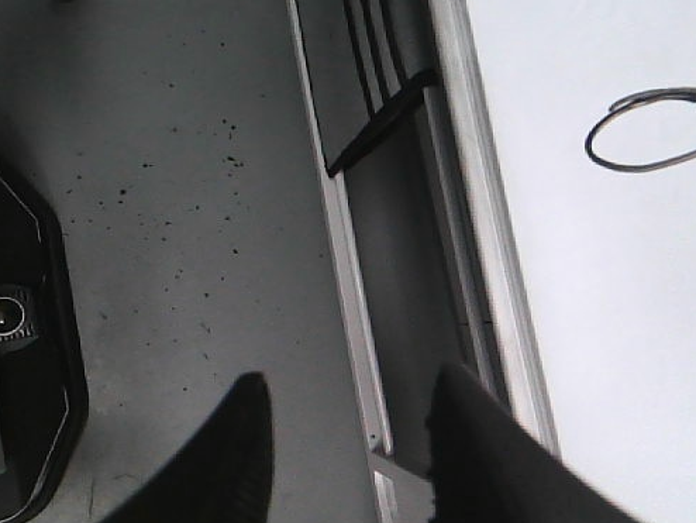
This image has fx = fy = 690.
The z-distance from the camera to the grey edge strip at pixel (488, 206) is 349 mm.
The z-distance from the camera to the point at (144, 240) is 1085 mm.
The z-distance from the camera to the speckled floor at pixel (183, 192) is 1111 mm.
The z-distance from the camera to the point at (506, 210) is 344 mm.
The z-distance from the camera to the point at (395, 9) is 486 mm.
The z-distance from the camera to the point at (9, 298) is 876 mm.
